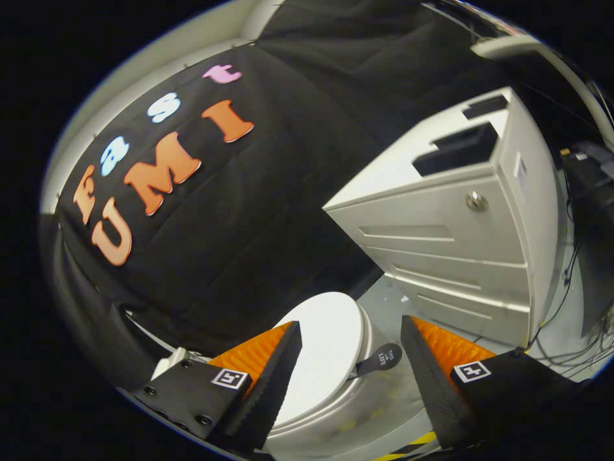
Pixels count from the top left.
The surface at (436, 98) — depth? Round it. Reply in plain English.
I'd estimate 85cm.

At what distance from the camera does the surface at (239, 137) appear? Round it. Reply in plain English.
Its depth is about 102cm.

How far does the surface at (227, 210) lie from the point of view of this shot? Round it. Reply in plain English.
105cm, roughly.

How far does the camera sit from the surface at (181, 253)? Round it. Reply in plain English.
The surface at (181, 253) sits about 100cm away.

